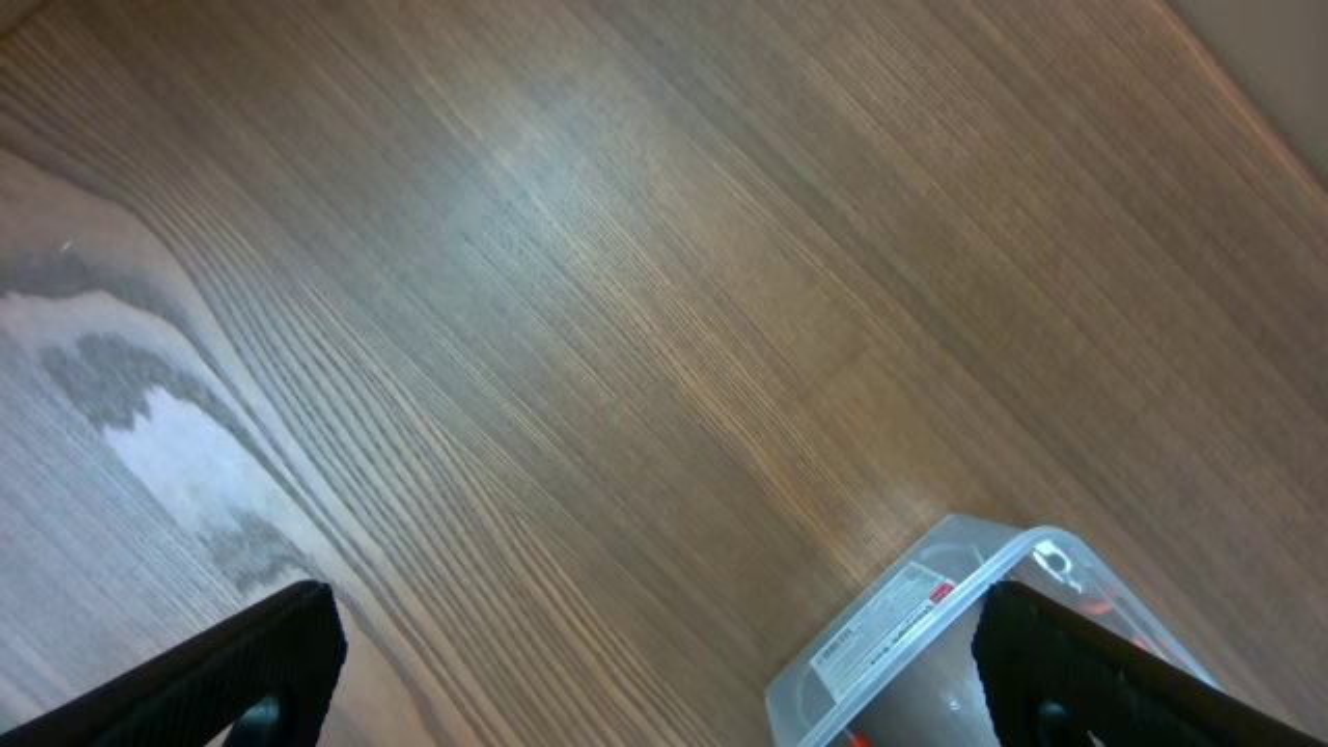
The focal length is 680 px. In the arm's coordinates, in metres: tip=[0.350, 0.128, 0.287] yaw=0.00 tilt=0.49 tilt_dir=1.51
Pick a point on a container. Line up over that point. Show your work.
Container: at (882, 675)
Where the gripper would land: (647, 447)
Offset right in the picture ≈ 0.106 m
Offset up in the picture ≈ -0.092 m
Picture right, in the arm's axes = (cos(yaw), sin(yaw)) = (cos(0.00), sin(0.00)) = (1.000, 0.000)
Picture up, in the arm's axes = (-sin(yaw), cos(yaw)) = (0.000, 1.000)
Move = offset right · picture right + offset up · picture up = 0.106 · (1.000, 0.000) + (-0.092) · (0.000, 1.000) = (0.106, -0.092) m
New position = tip + move = (0.350, 0.128) + (0.106, -0.092) = (0.456, 0.036) m
Distance to move = √(0.106² + (-0.092)²) = 0.140 m
Already lined up (within 0.02 m)? 0.140 ≥ 0.02, so no
